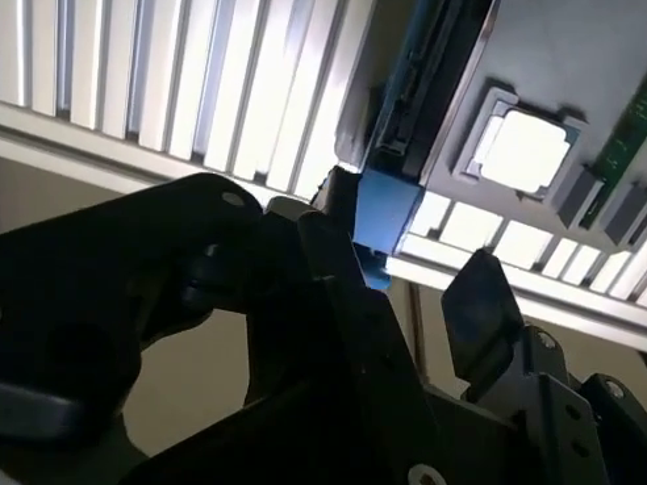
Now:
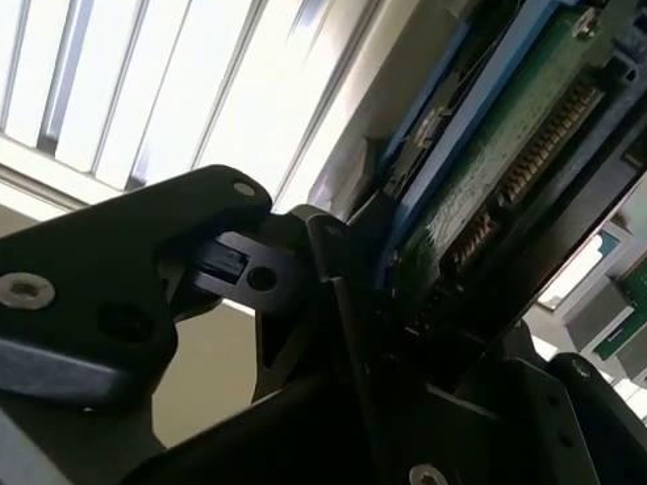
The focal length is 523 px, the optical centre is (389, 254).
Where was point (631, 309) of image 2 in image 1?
[601, 183]
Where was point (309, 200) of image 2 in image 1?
[335, 146]
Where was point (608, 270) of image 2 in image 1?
[577, 157]
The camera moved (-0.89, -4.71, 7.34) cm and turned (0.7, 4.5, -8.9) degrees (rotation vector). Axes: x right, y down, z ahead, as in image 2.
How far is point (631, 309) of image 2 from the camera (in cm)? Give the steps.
Match in image 1: (601, 183)
Lens distortion: small
Corrected for the turn = (601, 183) rotated by (-0.7, -4.5, 8.9) degrees = (562, 221)
Parallax in y = 221 − 309 = -88 px
Pixels from centre = 221 − 254 = -33 px
Depth = (focal length × move down − pixels from centre × move ahead) ÷ parallax = (523 × (-4.71) − (-33) × 7.34) ÷ (-88) = (-2463.33 − (-242.22)) ÷ (-88) = -2221.11 ÷ (-88) = 25.2 cm
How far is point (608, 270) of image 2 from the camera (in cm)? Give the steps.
Match in image 1: (577, 157)
Lens distortion: small
Corrected for the turn = (577, 157) rotated by (-0.7, -4.5, 8.9) degrees = (543, 192)
Parallax in y = 192 − 270 = -78 px
Pixels from centre = 192 − 254 = -62 px
Depth = (focal length × move down − pixels from centre × move ahead) ÷ parallax = (523 × (-4.71) − (-62) × 7.34) ÷ (-78) = (-2463.33 − (-455.08)) ÷ (-78) = -2008.25 ÷ (-78) = 25.7 cm
